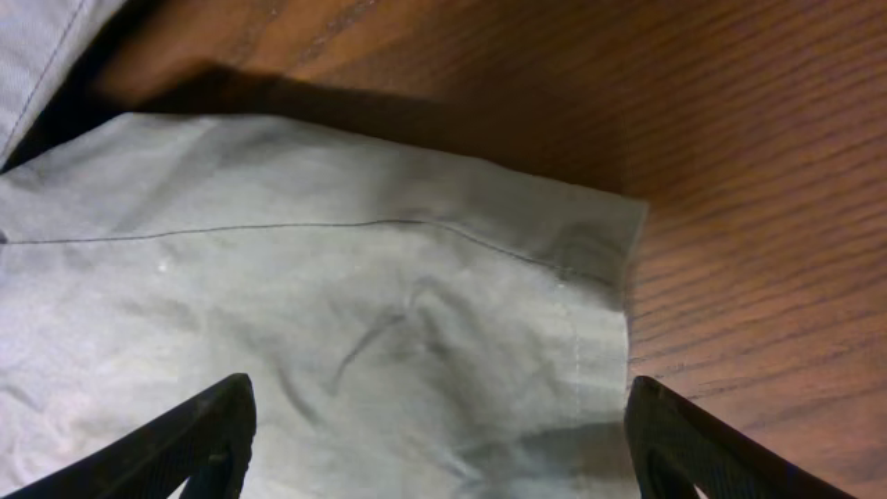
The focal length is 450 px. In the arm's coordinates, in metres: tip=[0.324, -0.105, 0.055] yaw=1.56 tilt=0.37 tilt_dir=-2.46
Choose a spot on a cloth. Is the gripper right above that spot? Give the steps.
Cloth: at (365, 269)
Spot straight below the gripper: (485, 321)
Error right in the image ≈ -0.045 m
Error up in the image ≈ 0.016 m
Image right, in the arm's axes = (cos(yaw), sin(yaw)) = (cos(1.56), sin(1.56)) = (0.011, 1.000)
Image up, in the arm's axes = (-sin(yaw), cos(yaw)) = (-1.000, 0.011)
Move = error right * image right + error up * image up = -0.045 * (0.011, 1.000) + 0.016 * (-1.000, 0.011) = (-0.016, -0.045) m
Target = tip + move = (0.324, -0.105) + (-0.016, -0.045) = (0.308, -0.150) m
Distance to move = sqrt((-0.016)^2 + (-0.045)^2) = 0.048 m
Lined up (within 0.02 m)? 0.048 >= 0.02, so no
